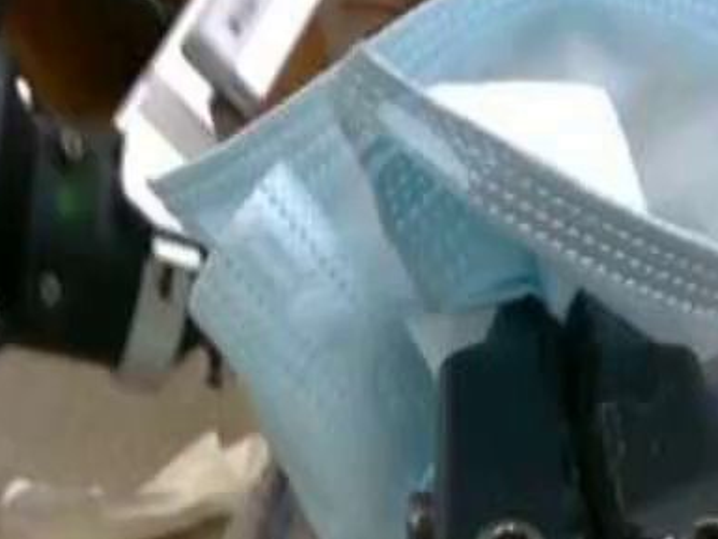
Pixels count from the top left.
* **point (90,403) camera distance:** 111.1 cm
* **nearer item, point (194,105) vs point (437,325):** point (437,325)
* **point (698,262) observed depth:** 10.4 cm
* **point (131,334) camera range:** 24.6 cm
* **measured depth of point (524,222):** 10.8 cm
